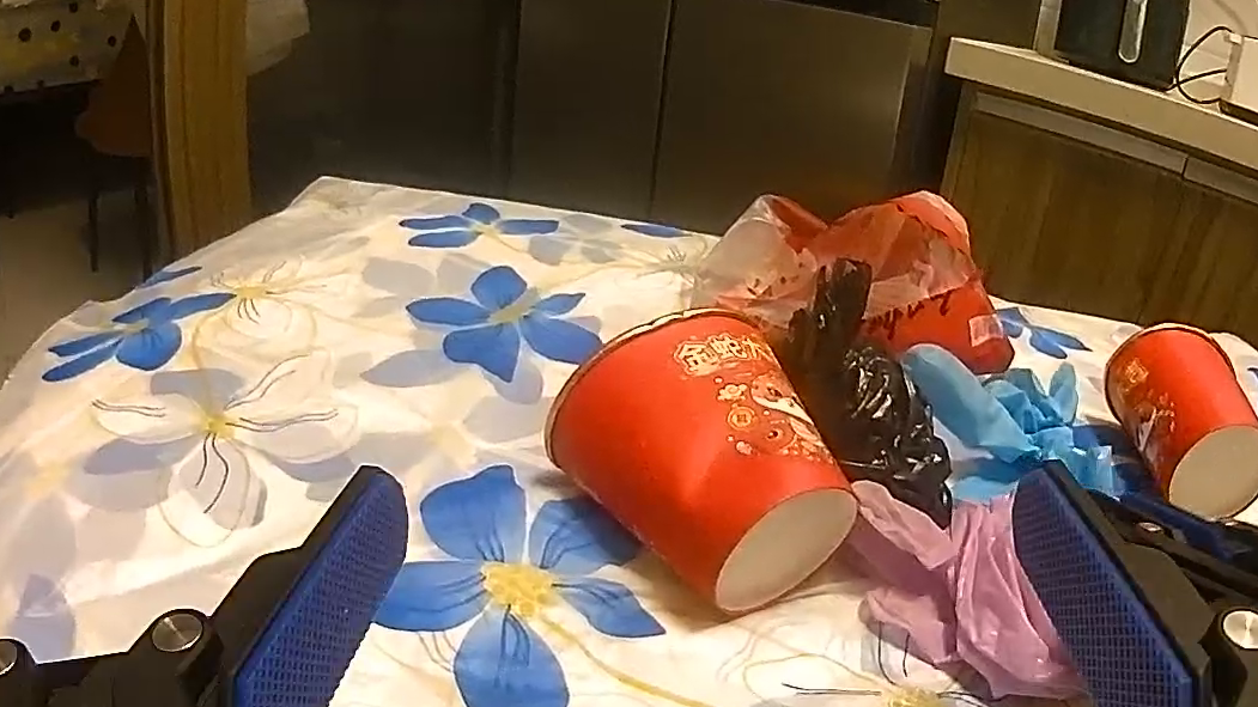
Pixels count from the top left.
(1) If the robot must leave behind whichever item appears nearer the top of the photo, which of the red paper cup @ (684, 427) or the red plastic wrapper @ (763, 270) does it take?
Solution: The red paper cup.
(2) A shout from the camera bounces off each object. Which of the red paper cup or the red plastic wrapper sends its echo back quicker?
Solution: The red paper cup.
(3) If you index the photo as a matrix with rows counted from the top, does the red plastic wrapper sit in a later row than the red paper cup?
Solution: No.
